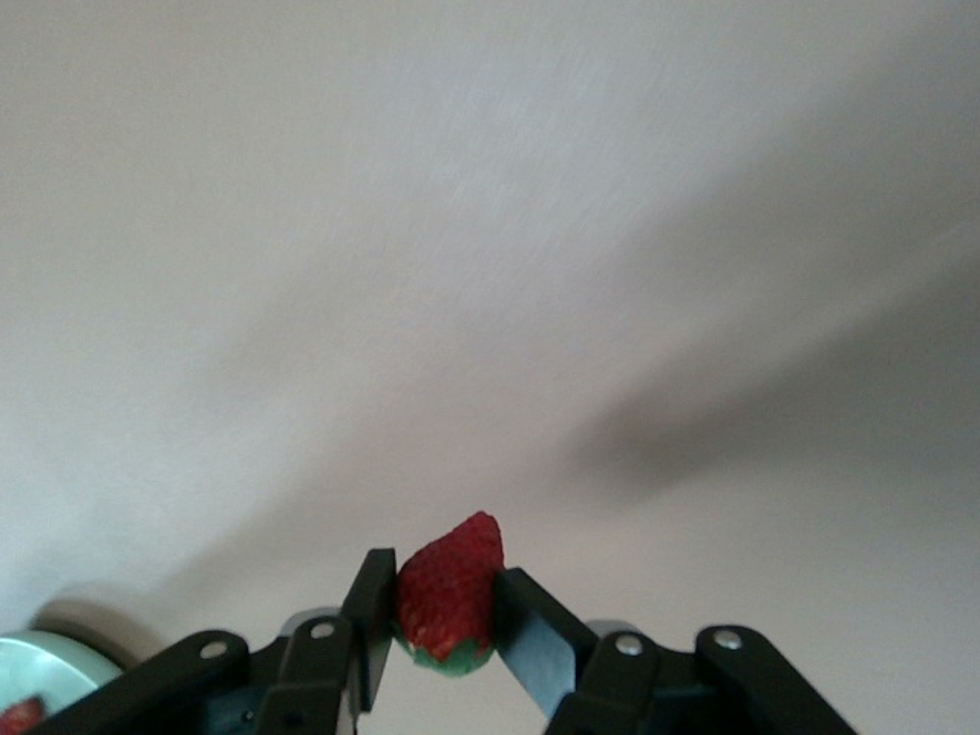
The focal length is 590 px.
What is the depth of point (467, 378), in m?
0.243
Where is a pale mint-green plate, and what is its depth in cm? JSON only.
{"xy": [46, 665], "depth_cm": 40.2}
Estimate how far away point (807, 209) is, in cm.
18.5
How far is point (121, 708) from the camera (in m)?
0.092
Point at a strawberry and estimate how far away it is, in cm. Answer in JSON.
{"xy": [444, 605], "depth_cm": 13.7}
